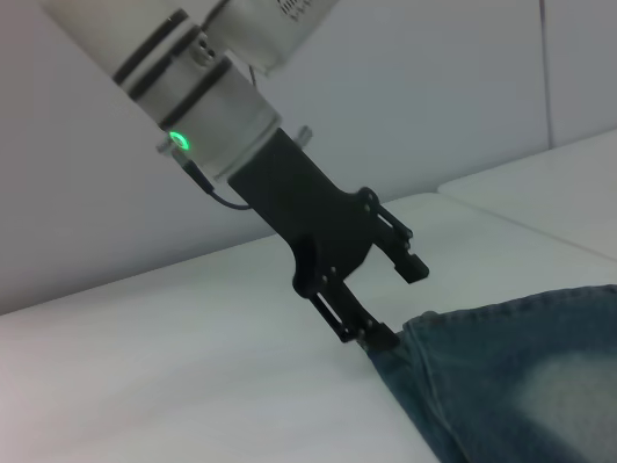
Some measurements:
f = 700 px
I'd like the distance from the camera to the point at <237, 259>.
That's 787 millimetres.
distance from the point at <416, 94> to the point at <29, 122>?
434 millimetres or so.
Judging from the image, how far is the point at <237, 259> from the point at <20, 351>?
roughly 236 millimetres
The point at <20, 351> is how far from the camera?
The depth is 674 millimetres.
Which of the point at <416, 94> and the point at <29, 122> is the camera farther from?
Farther: the point at <416, 94>
Of the point at <464, 142> and the point at <601, 228>, which has the smaller depth?
The point at <601, 228>, I think.
What is the Euclidean distance between the point at <52, 355> and the point at <601, 228>?
Estimated: 527 millimetres.
